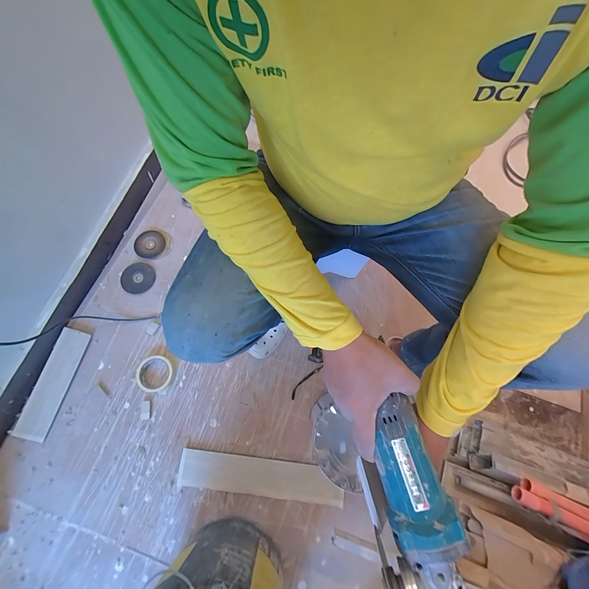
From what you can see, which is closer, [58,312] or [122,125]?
[58,312]

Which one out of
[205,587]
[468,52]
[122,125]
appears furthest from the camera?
[122,125]

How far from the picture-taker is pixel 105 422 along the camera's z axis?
27.77 inches

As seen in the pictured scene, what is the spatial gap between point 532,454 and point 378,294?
54.0cm

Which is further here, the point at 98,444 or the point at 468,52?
the point at 98,444

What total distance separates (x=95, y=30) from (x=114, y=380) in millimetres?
954

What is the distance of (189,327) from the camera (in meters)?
0.296

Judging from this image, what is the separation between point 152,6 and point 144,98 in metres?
0.067

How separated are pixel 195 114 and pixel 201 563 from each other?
27.49 inches

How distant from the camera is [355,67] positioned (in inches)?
6.95

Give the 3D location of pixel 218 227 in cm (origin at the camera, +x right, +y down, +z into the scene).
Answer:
(-8.3, -7.4, 28.3)

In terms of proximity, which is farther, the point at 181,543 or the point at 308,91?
the point at 181,543

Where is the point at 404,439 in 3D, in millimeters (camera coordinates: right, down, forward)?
(120, 157, 280)

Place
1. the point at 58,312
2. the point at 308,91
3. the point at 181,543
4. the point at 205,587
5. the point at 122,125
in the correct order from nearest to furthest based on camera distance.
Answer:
the point at 308,91 → the point at 205,587 → the point at 181,543 → the point at 58,312 → the point at 122,125

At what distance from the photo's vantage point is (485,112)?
0.640 feet

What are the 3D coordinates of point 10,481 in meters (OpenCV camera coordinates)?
(-0.755, 0.497, 0.687)

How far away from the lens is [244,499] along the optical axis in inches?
25.80

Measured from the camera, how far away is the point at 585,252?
221 mm

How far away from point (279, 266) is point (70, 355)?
0.795 metres

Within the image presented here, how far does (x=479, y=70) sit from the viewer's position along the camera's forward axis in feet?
0.551

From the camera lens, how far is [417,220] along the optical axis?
399mm

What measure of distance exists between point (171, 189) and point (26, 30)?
16.71 inches

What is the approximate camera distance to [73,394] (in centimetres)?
71.1
